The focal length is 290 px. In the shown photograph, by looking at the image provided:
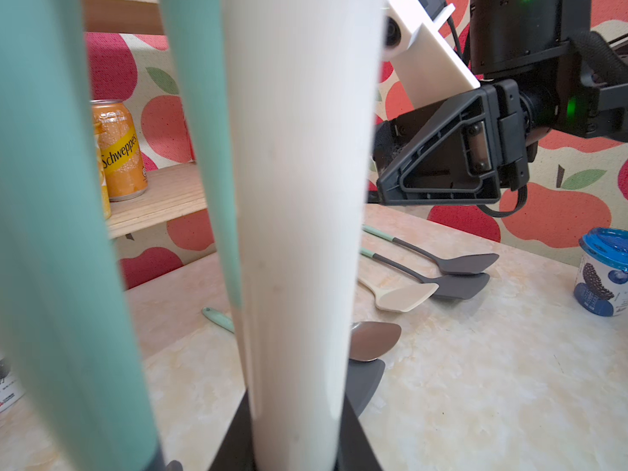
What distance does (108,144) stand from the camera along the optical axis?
1.071 feet

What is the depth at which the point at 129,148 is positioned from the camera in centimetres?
35.0

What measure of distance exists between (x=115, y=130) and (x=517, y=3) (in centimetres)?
40.1

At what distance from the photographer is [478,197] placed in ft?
0.573

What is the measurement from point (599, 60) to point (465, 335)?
0.374m

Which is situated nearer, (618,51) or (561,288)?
(618,51)

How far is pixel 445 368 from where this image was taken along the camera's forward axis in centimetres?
41.2

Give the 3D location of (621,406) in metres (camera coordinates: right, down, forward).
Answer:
(0.362, 0.189, 0.374)

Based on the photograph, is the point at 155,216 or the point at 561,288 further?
the point at 561,288

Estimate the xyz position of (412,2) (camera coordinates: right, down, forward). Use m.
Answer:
(0.052, -0.115, 0.151)

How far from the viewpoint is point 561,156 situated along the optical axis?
0.621 m

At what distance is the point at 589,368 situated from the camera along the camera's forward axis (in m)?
0.417

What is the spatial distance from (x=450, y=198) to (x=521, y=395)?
1.100 feet

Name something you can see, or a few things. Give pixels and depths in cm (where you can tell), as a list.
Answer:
- blue cup (619, 270): 45.9 cm
- cream spatula (405, 296)
- pole (303, 194)

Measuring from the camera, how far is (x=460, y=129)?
0.163 meters

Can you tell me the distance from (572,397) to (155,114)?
76.5 centimetres

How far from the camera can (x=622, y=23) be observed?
1.688 ft

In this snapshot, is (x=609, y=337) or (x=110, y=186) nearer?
(x=110, y=186)
